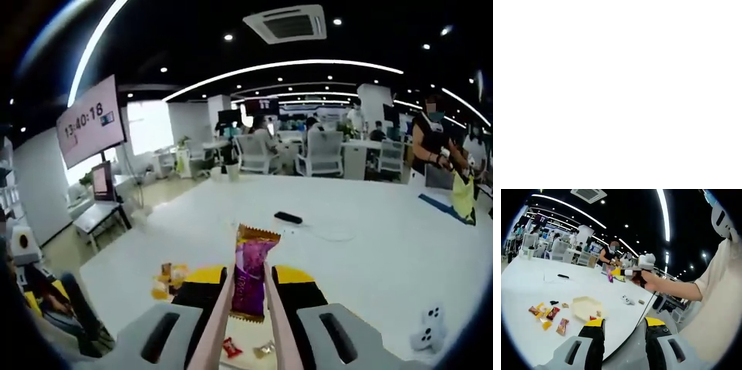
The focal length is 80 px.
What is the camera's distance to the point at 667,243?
3.032 m

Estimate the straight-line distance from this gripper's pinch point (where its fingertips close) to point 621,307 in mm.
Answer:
530

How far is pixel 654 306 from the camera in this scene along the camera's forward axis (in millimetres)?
3203

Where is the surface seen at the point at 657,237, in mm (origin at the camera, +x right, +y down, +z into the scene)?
(1581, -2026, 3018)

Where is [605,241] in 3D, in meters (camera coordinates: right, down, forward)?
(-1.186, -2.695, 4.876)

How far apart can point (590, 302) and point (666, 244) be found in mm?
3988

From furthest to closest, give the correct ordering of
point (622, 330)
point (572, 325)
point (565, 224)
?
point (565, 224), point (622, 330), point (572, 325)

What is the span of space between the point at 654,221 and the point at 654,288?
305.6 cm

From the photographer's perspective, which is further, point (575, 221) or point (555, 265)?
point (575, 221)

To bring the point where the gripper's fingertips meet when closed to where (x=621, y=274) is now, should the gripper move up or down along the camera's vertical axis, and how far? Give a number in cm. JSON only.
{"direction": "up", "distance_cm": 8.1}

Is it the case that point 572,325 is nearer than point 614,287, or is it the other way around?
point 572,325

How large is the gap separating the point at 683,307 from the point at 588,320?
10.365 feet

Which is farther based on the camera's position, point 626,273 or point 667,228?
point 667,228

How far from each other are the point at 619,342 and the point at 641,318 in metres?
0.350

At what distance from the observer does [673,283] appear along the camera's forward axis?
0.884 ft

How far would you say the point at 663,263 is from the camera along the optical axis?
15.777ft

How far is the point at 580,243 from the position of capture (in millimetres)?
3790

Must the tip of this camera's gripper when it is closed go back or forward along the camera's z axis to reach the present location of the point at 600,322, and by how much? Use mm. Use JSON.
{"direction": "back", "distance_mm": 32}

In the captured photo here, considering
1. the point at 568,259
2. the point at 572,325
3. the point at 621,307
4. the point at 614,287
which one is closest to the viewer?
the point at 572,325

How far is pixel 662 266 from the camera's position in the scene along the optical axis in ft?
16.145

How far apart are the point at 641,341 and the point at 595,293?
19.93 inches

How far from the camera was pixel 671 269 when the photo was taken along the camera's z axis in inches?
190.05

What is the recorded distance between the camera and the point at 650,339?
5.9cm

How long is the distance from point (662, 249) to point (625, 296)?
13.611ft

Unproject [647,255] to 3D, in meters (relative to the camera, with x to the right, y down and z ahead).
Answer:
(0.106, -0.112, 0.324)

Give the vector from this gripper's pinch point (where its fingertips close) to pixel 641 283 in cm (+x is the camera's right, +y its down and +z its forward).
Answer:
(8.8, -3.9, 24.5)

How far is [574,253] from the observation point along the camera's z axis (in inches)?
95.58
